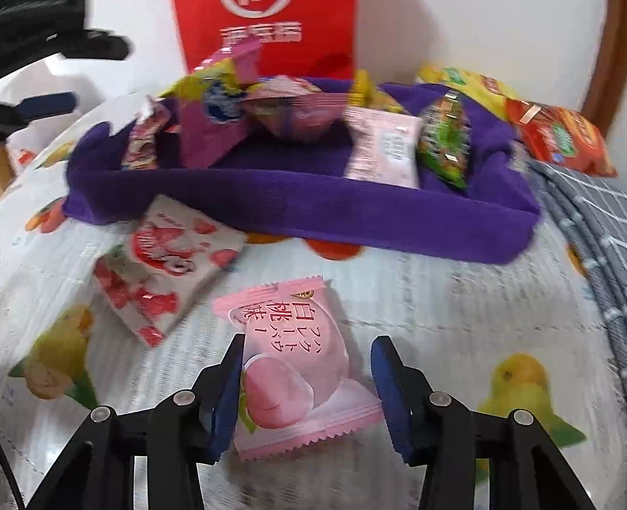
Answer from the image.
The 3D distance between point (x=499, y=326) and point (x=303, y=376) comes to 0.106 meters.
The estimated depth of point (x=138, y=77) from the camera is 0.411 meters.
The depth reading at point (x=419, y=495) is 0.078 meters.
